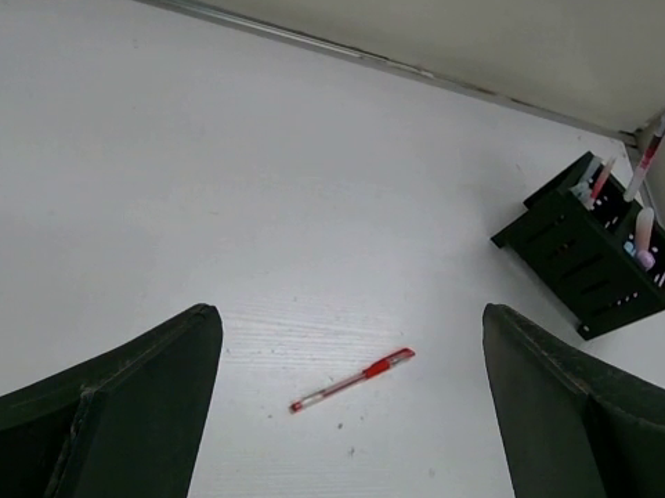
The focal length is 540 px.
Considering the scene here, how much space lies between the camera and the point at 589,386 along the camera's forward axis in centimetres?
8.4

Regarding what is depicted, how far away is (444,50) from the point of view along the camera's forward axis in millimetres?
790

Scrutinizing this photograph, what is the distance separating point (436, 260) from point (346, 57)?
317 mm

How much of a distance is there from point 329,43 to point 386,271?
0.347m

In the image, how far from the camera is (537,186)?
792mm

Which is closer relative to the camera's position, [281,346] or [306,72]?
[281,346]

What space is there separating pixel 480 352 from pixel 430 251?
0.135 m

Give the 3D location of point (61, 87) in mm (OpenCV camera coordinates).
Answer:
(-279, -166, 578)

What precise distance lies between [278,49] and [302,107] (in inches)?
3.67

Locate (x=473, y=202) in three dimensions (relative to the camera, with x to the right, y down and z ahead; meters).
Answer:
(0.193, -0.063, 0.727)

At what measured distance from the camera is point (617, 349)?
2.337ft

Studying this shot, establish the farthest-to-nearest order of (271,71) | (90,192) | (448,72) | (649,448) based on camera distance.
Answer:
(448,72)
(271,71)
(90,192)
(649,448)

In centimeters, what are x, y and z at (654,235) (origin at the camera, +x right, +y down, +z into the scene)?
(40.2, -1.7, 64.4)

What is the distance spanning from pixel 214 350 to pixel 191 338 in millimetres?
19

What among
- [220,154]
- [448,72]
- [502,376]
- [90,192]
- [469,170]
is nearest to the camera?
[502,376]

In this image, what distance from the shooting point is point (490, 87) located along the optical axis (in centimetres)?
86.0

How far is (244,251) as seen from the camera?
1.877 ft

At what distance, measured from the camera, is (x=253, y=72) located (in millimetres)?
683

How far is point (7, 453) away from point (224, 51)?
67.7 centimetres

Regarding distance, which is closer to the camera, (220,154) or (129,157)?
(129,157)

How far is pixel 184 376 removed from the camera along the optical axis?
4.81 inches

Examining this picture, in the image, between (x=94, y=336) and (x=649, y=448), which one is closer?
(x=649, y=448)

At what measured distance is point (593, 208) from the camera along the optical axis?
0.675 meters
